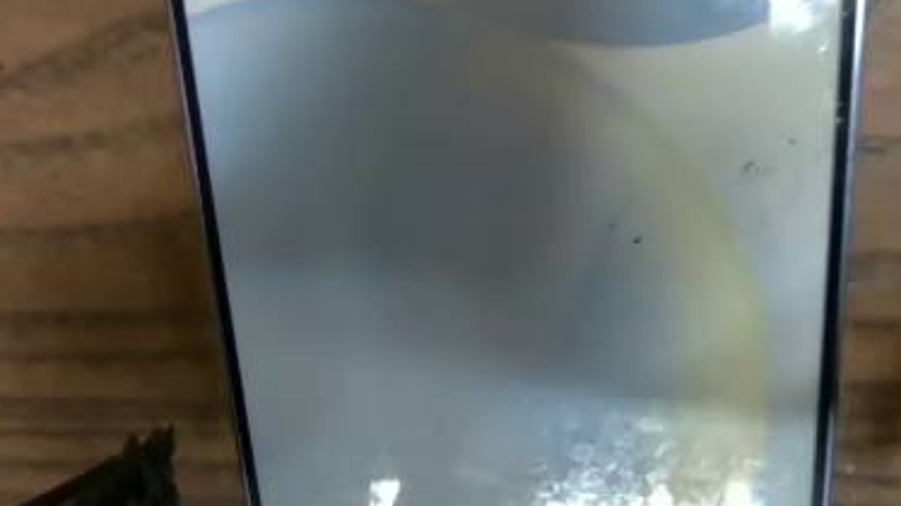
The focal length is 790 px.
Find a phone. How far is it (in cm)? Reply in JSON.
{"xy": [516, 22], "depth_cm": 8.7}
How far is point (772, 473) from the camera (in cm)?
9.7
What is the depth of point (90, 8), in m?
0.096
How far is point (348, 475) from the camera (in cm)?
10.2
